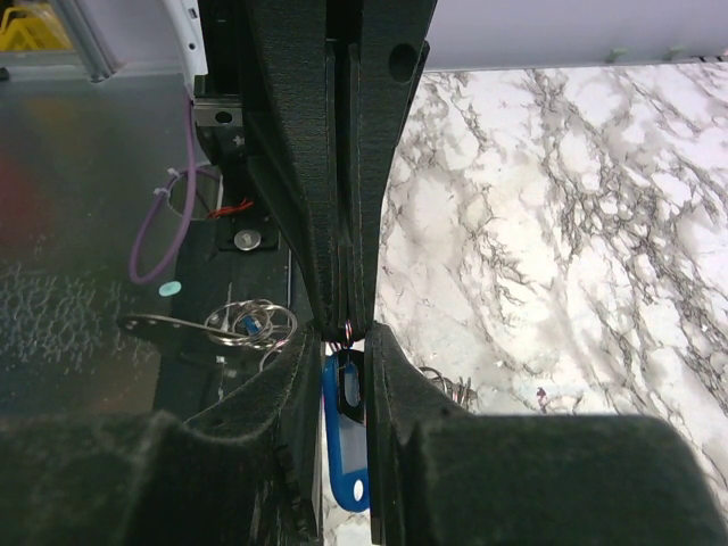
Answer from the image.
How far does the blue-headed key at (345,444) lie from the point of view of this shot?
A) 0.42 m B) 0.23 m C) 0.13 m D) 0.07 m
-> C)
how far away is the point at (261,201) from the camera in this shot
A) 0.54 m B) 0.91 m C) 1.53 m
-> A)
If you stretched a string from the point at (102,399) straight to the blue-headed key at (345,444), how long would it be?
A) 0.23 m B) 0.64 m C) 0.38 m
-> C)
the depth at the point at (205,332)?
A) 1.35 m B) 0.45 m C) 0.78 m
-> B)
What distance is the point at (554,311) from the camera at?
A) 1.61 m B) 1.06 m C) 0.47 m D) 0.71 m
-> C)
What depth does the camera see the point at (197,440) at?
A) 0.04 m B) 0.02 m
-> A)
